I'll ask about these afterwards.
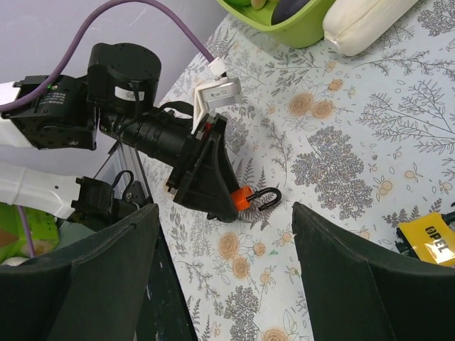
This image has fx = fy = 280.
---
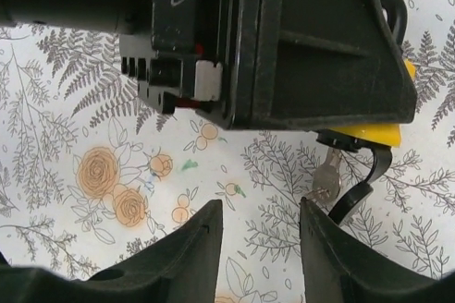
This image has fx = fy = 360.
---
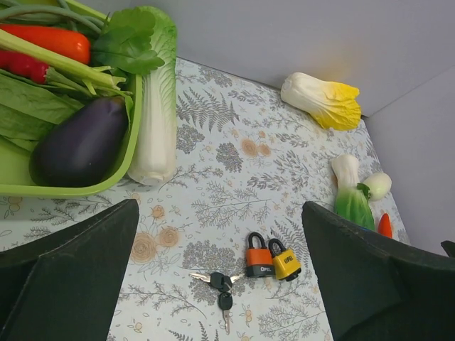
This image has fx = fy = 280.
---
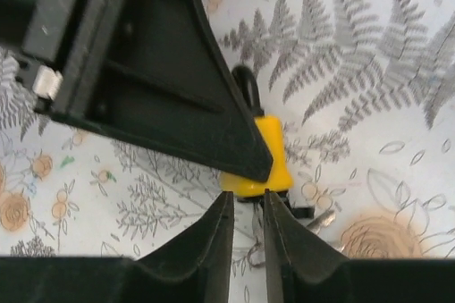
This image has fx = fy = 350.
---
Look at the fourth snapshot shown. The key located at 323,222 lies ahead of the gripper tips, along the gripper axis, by 1.2 cm.
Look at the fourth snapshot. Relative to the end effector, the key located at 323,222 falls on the right.
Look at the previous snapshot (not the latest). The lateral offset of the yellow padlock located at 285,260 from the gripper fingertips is 10.5 cm to the right.
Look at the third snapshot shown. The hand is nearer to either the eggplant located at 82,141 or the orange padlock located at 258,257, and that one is the eggplant.
